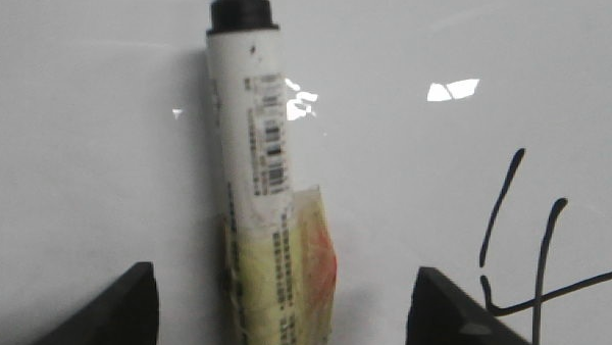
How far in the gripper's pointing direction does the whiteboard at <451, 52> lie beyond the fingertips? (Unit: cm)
4.4 cm more.
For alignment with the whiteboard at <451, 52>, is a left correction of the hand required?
No
